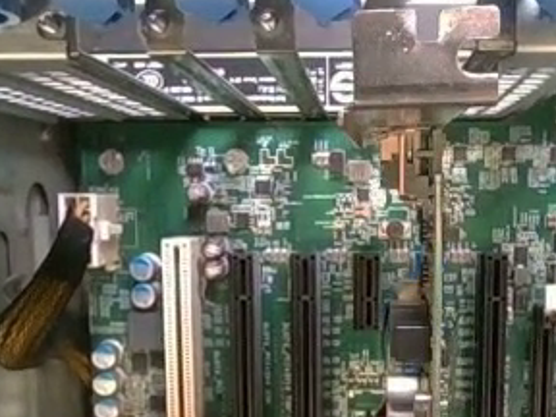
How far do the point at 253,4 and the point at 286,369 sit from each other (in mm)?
143

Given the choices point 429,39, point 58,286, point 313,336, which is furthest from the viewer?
point 313,336

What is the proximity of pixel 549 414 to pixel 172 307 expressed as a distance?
0.426 ft

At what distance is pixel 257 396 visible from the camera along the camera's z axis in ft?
0.826

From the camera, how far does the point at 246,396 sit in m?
0.252

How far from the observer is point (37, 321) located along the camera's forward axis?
19.5 centimetres

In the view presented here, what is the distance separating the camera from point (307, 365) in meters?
0.248

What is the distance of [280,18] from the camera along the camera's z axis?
14.4 cm

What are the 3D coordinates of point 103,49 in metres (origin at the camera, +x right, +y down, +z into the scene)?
(-0.032, -0.029, 0.151)

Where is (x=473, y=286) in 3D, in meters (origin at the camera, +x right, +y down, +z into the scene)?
(0.065, 0.026, 0.248)

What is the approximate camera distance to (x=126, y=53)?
0.152 meters

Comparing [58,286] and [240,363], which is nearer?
[58,286]

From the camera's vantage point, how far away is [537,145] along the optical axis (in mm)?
246

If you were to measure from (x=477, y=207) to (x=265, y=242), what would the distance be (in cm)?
7.1

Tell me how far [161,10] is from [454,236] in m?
0.137

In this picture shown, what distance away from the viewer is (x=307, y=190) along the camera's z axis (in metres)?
0.255

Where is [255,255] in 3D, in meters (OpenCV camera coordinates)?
(-0.007, 0.016, 0.250)

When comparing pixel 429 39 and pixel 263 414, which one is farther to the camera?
pixel 263 414

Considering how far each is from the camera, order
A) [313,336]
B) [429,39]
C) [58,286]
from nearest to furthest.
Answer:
1. [429,39]
2. [58,286]
3. [313,336]

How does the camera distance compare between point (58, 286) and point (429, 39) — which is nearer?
point (429, 39)

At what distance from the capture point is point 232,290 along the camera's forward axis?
251 millimetres

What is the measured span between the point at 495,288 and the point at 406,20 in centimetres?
13.4
